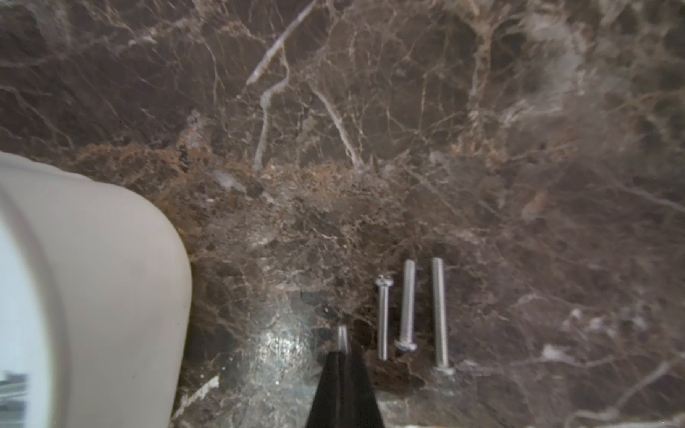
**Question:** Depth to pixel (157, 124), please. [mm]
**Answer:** about 118 mm

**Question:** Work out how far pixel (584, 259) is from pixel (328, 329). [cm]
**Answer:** about 10.6 cm

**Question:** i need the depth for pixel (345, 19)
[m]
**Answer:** about 0.108 m

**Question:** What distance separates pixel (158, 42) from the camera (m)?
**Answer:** about 0.117 m

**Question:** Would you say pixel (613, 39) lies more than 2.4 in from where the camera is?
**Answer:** yes

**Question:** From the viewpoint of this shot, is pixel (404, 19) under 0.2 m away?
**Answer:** yes

